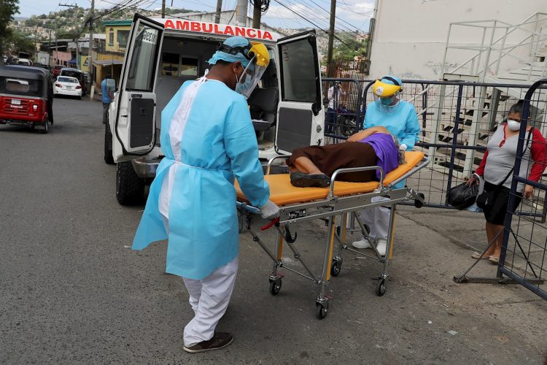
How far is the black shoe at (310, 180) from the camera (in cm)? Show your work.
Edge pixels: (290, 179), (330, 182)
Actual span across the line of sight ≈ 28.2 cm
Span in pixels = √((330 - 290)² + (182 - 179)²) = 40 px
Focal length ≈ 500 px
Distance from the camera = focal length · actual span / span in pixels = 500 · 28.2 / 40 = 352.5 cm
